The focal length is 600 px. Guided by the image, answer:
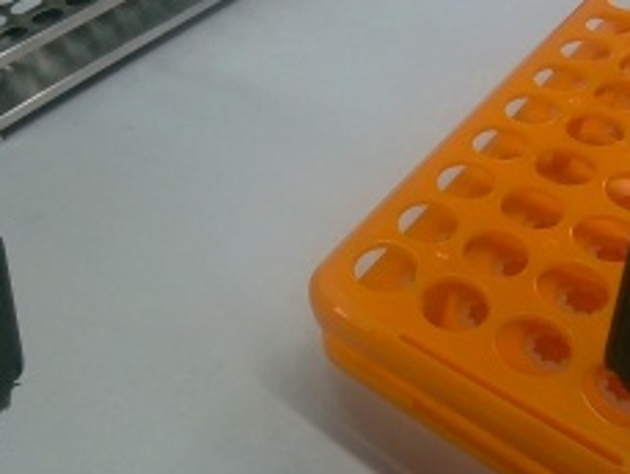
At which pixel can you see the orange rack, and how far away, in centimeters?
[581,205], 18.4 centimeters

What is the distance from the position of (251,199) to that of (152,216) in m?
0.046

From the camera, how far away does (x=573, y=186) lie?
0.190 metres

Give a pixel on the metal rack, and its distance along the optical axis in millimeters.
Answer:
[72, 12], 323 millimeters

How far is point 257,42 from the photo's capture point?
367mm

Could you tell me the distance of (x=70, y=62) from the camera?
0.335 m

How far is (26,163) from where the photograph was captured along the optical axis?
306 millimetres

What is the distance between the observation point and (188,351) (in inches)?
8.58

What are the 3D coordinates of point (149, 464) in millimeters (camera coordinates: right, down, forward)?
(-54, 74, 189)

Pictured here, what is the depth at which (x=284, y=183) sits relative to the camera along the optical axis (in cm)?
27.7

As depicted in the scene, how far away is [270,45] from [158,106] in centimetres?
8.0

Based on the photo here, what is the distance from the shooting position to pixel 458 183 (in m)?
0.198

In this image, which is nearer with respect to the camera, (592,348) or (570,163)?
(592,348)

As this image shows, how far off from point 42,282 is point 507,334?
0.620 ft

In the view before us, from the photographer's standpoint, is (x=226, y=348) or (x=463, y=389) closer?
(x=463, y=389)

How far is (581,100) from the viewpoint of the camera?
0.719 feet

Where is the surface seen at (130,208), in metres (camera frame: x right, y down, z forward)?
(-0.087, -0.014, 0.275)

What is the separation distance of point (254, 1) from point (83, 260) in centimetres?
23.1

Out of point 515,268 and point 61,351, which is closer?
point 515,268
